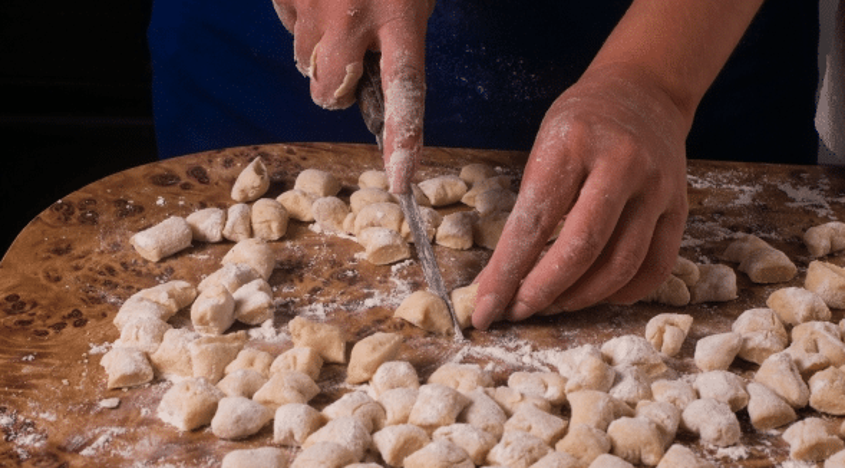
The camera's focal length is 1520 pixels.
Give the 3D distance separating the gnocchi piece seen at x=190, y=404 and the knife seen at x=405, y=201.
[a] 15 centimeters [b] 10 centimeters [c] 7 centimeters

[a] 15 centimeters

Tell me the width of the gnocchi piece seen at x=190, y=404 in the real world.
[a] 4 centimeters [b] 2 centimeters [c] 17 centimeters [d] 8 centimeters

[b] 2 centimeters

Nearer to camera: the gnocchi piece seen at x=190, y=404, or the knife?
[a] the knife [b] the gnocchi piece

[b] the gnocchi piece

